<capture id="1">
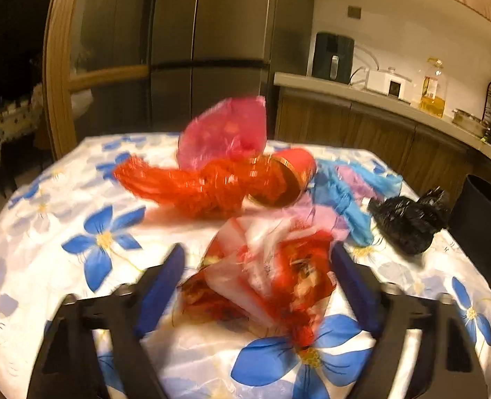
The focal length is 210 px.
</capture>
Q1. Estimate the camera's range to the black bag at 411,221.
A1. About 167 mm

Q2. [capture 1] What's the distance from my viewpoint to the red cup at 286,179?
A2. About 203 mm

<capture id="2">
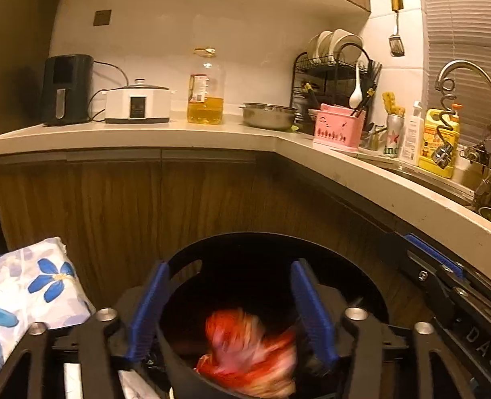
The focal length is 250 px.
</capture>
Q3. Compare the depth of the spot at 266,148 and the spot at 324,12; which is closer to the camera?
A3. The spot at 266,148

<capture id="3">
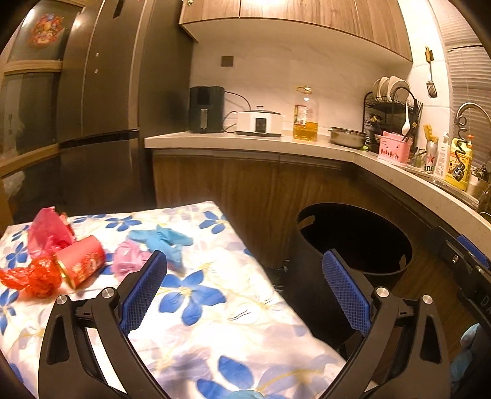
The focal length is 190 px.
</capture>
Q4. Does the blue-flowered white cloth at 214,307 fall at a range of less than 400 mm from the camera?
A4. Yes

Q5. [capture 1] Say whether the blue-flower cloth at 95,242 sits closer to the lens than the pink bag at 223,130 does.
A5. Yes

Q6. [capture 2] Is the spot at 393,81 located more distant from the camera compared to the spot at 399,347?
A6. Yes

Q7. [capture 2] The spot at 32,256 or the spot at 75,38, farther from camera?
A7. The spot at 75,38

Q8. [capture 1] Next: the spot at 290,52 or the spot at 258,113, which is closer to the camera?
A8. The spot at 258,113

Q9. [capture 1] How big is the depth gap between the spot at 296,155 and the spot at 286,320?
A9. About 140 mm

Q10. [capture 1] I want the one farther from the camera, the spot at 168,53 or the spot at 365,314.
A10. The spot at 168,53

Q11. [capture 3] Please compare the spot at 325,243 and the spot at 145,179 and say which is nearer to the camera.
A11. The spot at 325,243

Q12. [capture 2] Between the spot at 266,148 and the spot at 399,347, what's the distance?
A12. About 700 mm

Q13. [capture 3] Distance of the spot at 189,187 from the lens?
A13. About 876 mm

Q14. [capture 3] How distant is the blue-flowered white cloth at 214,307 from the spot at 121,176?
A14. About 793 mm

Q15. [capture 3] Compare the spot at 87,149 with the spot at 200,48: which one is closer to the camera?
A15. The spot at 87,149

